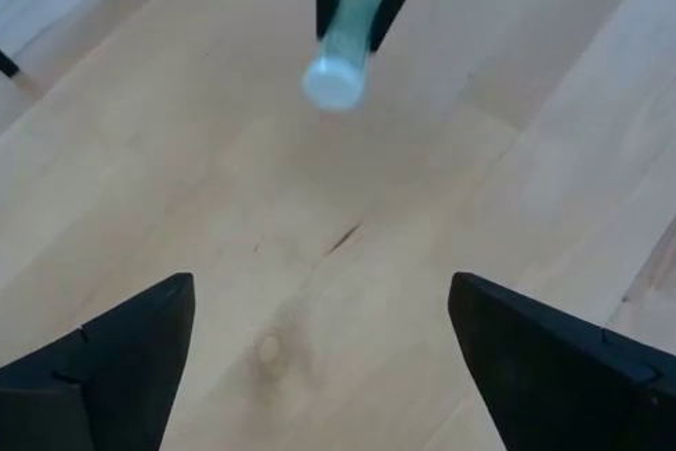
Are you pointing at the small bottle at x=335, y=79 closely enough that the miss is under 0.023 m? No
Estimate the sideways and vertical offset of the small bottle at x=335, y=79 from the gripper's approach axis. Right 0.014 m, up 0.047 m
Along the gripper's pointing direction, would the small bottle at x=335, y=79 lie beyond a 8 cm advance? Yes
